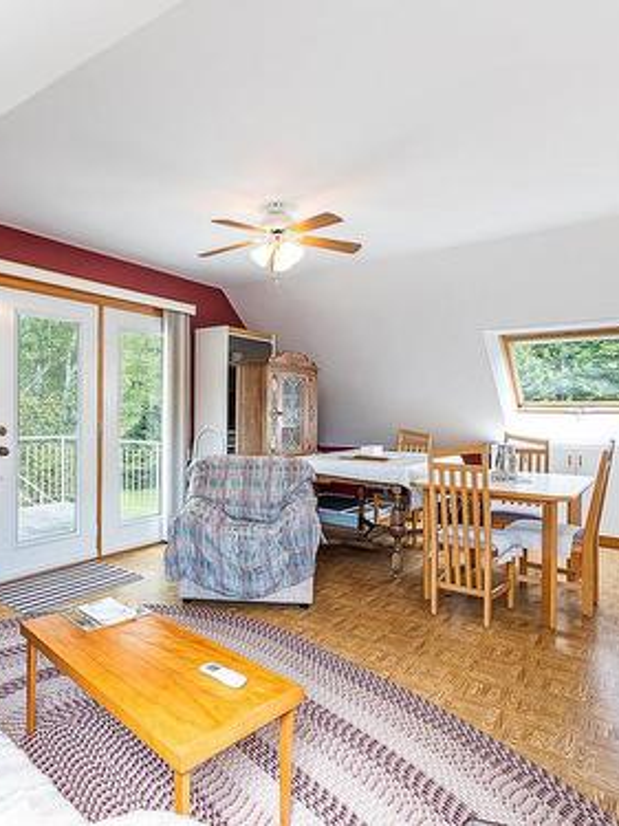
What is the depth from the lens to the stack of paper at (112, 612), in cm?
202.3
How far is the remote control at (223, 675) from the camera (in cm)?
156.8
